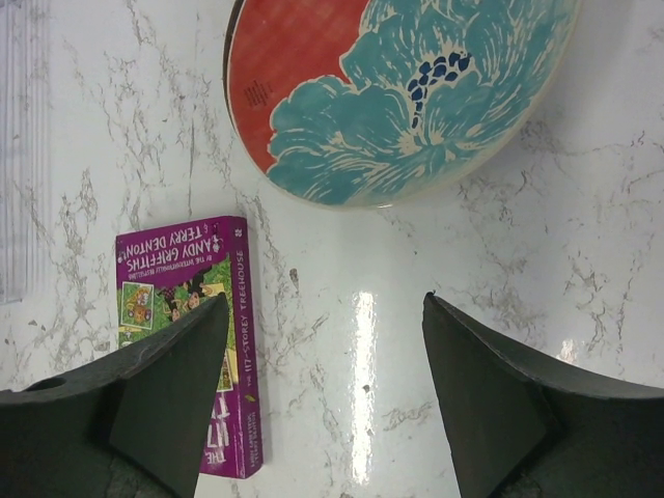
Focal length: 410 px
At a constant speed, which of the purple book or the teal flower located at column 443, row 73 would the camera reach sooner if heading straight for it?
The teal flower
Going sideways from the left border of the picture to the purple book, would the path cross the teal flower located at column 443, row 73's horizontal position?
No
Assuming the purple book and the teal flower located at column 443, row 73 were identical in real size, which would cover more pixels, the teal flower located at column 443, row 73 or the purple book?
The teal flower
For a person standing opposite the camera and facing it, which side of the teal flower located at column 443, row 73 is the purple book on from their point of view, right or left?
Right
